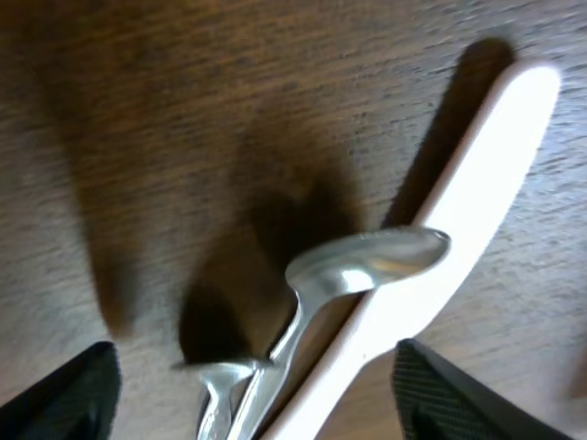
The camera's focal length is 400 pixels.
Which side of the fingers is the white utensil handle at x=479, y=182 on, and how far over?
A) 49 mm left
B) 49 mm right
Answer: B
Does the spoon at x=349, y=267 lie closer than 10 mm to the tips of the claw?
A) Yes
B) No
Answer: B
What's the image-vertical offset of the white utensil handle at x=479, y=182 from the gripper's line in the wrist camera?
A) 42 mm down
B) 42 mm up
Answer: B
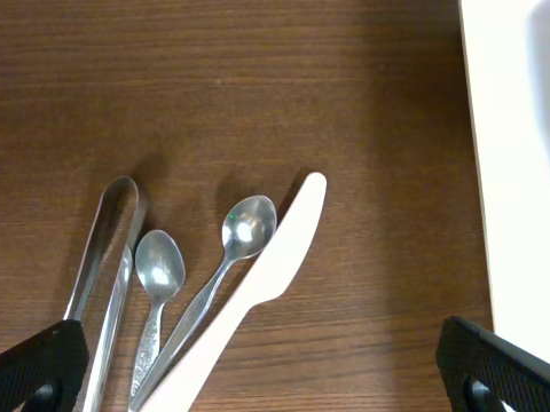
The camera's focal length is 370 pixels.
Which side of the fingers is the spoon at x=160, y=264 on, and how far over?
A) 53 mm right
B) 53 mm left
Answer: B
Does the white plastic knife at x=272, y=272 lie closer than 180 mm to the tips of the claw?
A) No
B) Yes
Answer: B
